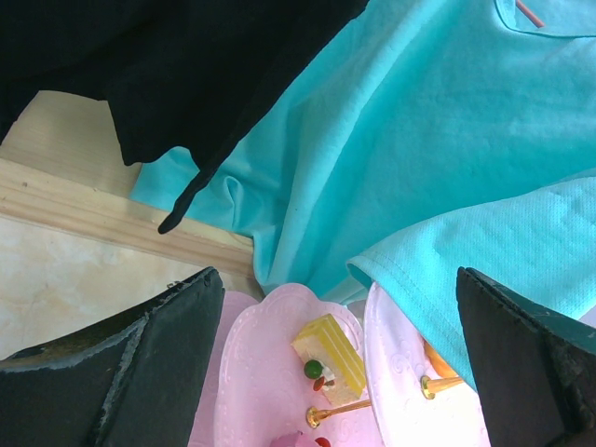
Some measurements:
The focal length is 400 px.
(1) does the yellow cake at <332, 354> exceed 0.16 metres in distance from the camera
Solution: yep
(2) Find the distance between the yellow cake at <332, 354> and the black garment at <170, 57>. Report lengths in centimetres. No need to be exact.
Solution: approx. 24 centimetres
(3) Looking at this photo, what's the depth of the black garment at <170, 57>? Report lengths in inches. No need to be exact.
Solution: approx. 11 inches
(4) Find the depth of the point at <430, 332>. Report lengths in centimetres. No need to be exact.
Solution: approx. 21 centimetres
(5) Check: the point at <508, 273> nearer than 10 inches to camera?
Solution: yep
